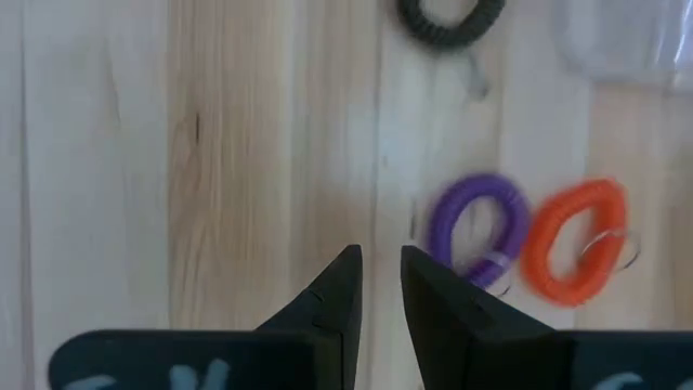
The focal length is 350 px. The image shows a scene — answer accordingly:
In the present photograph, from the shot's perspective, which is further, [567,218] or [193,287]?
[567,218]

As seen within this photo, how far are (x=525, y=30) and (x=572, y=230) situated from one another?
8.9 centimetres

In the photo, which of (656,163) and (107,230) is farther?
(656,163)

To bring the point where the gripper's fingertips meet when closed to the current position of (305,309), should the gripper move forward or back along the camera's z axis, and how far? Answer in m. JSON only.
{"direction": "back", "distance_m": 0.043}

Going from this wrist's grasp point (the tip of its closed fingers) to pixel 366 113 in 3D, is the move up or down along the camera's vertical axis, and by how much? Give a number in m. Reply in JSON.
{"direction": "up", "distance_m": 0.051}

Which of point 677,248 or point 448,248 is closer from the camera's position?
point 448,248

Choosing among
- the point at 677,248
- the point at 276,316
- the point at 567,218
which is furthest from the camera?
the point at 677,248

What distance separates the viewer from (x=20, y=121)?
116 mm

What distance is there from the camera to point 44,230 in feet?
0.391

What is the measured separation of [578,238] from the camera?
0.158 meters

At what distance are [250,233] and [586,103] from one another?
155 mm

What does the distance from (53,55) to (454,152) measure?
0.148m

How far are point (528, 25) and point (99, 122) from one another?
17.1 cm

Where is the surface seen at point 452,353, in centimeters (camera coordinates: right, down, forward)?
(2.0, 3.0, 6.6)

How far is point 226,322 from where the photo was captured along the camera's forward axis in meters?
0.133

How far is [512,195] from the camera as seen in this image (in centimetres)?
14.5

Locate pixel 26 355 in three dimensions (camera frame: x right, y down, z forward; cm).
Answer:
(-11.1, 5.5, 12.1)

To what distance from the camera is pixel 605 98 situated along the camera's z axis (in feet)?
0.515

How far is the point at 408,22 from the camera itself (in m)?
0.130

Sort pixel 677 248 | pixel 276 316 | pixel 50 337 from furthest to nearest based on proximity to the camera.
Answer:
pixel 677 248
pixel 50 337
pixel 276 316

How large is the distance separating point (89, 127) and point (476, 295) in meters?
0.132

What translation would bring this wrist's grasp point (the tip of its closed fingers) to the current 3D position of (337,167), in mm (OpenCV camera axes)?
(-15, -30, 27)

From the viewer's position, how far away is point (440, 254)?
0.460 ft

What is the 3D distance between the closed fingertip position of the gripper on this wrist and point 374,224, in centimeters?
3.3

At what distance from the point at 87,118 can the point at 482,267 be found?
158 millimetres

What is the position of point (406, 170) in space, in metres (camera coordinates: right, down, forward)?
(0.024, -0.011, 0.142)

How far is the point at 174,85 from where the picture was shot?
0.405ft
